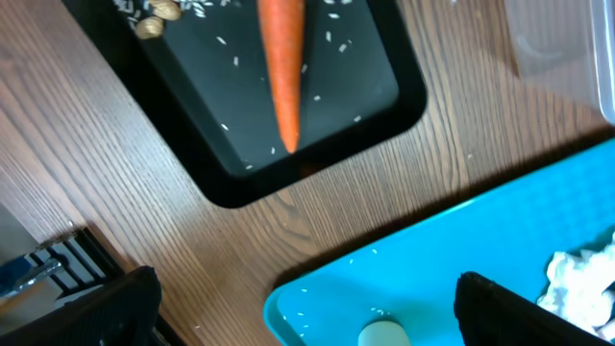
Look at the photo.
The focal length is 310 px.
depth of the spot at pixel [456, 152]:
0.279 meters
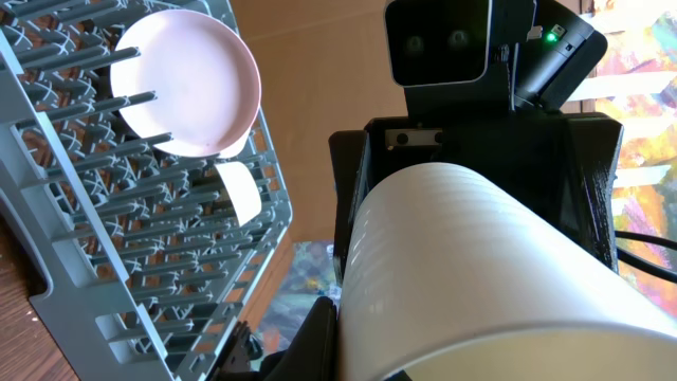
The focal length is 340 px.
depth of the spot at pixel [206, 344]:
0.448 meters
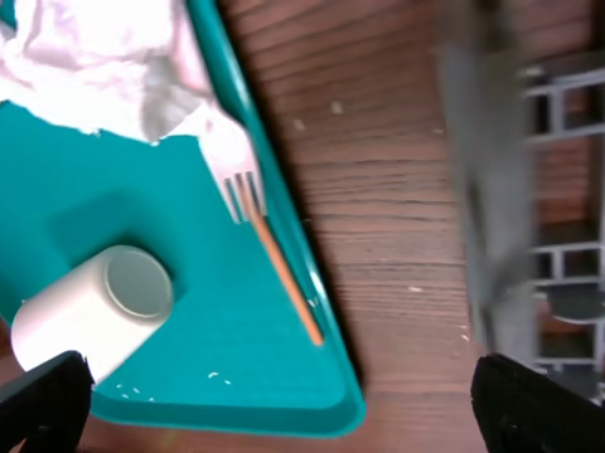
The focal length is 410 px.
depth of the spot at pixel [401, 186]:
0.205 meters
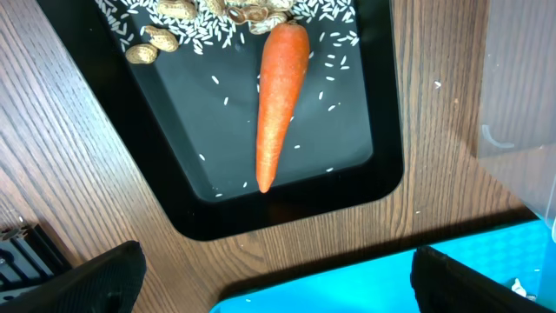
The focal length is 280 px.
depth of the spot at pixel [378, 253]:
0.310 meters
